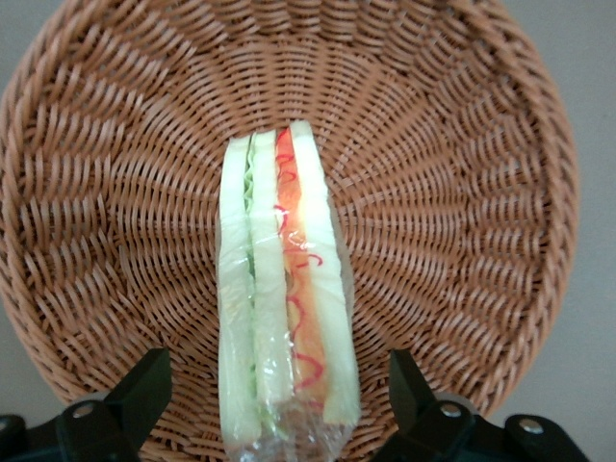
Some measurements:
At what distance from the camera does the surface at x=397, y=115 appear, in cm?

22.1 cm.

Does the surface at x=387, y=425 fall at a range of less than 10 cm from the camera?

No.

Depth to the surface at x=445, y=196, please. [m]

0.228 m.

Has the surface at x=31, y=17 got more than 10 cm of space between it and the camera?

Yes.

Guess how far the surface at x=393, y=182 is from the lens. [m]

0.223 m.

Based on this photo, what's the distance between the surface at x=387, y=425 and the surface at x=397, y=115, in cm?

18.3 cm.

